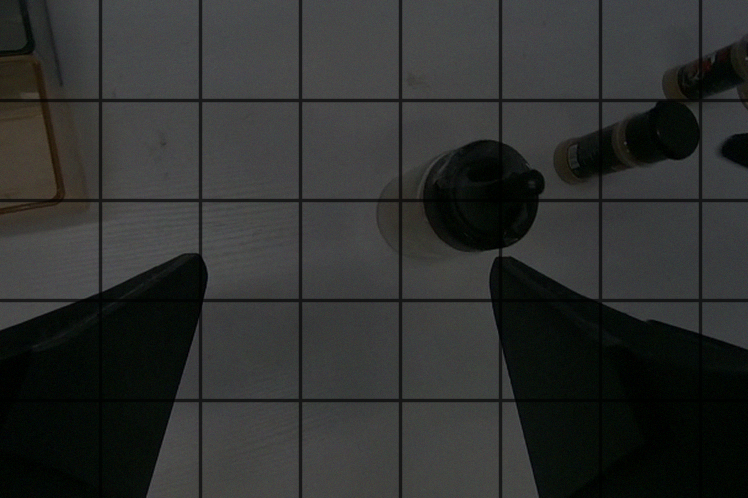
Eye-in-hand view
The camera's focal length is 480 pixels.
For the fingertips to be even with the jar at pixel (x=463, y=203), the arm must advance 8.4 cm.
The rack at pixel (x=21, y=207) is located 19.0 cm from the end effector's fingertips.
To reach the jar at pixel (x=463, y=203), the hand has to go right.
